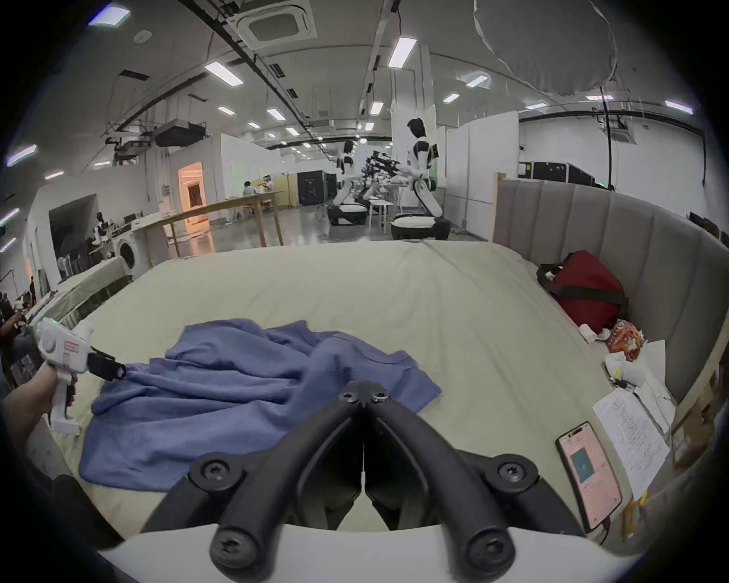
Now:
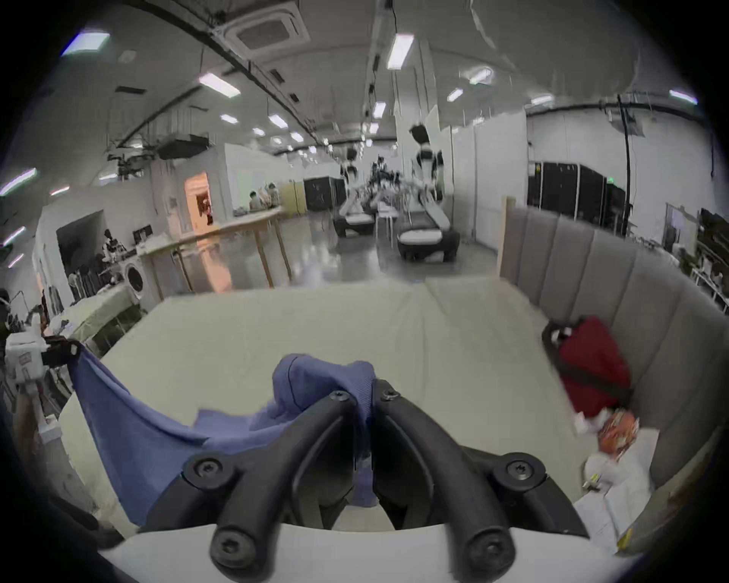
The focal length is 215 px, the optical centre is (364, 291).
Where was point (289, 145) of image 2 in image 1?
[282, 140]
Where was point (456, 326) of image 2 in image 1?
[458, 268]
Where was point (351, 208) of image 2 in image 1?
[345, 198]
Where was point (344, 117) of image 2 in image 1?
[340, 114]
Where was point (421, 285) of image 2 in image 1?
[421, 243]
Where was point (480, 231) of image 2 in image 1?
[470, 221]
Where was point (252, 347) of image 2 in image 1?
[260, 283]
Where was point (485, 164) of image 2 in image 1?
[476, 159]
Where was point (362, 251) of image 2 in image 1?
[354, 237]
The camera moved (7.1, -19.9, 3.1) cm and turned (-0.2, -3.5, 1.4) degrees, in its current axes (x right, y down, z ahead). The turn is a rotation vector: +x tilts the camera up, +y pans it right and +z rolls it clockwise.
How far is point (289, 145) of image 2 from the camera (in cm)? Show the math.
Same point in image 1: (282, 140)
Lens distortion: too large to triangulate
Depth by eye ≈ 647.2 cm
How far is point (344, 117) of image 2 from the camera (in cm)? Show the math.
Same point in image 1: (340, 114)
Lens distortion: too large to triangulate
Depth by eye ≈ 638.9 cm
